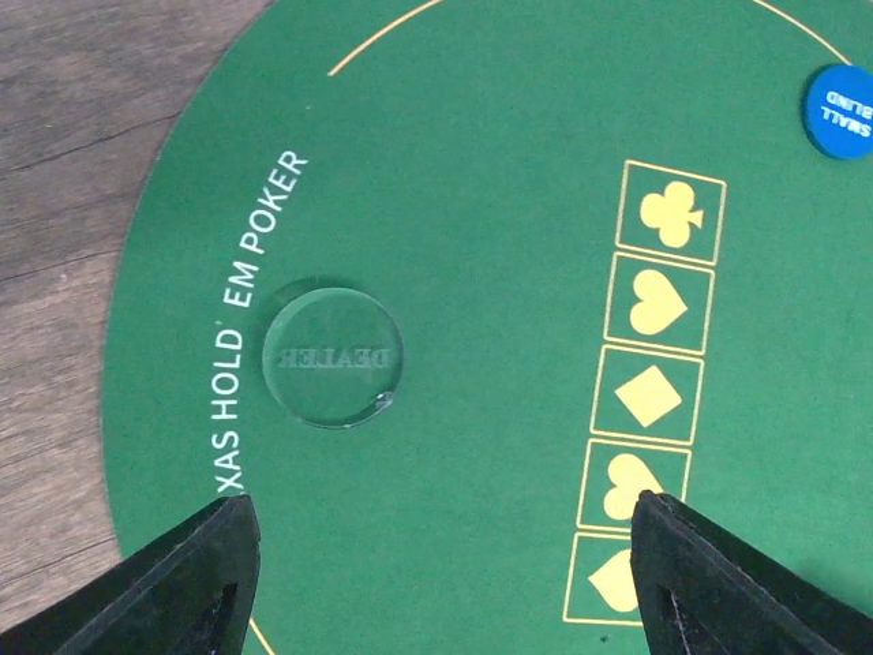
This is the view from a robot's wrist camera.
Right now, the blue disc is 314 mm from the gripper tips.
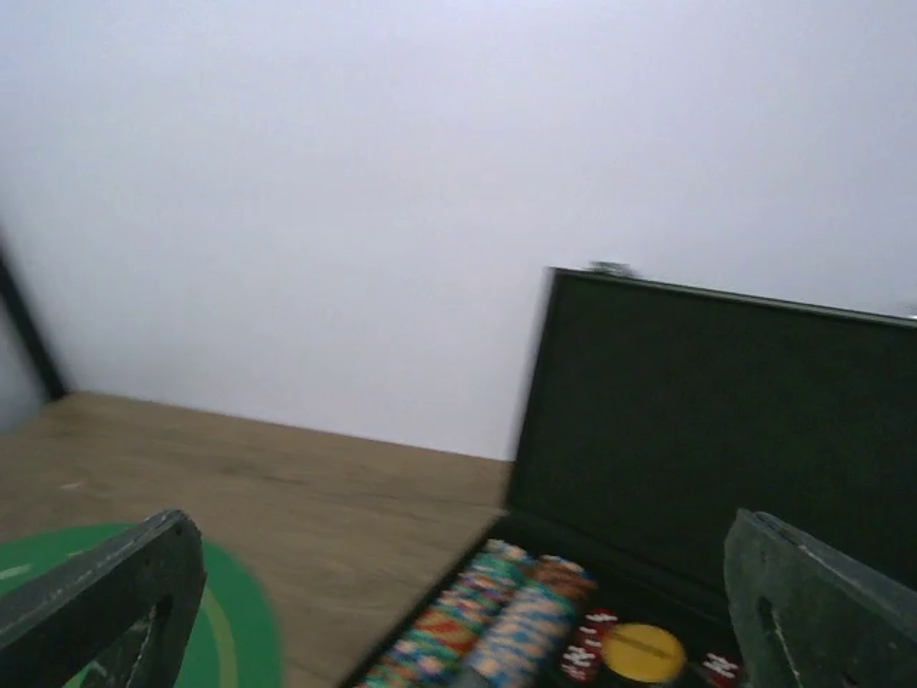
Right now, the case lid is 335 mm from the gripper tips.
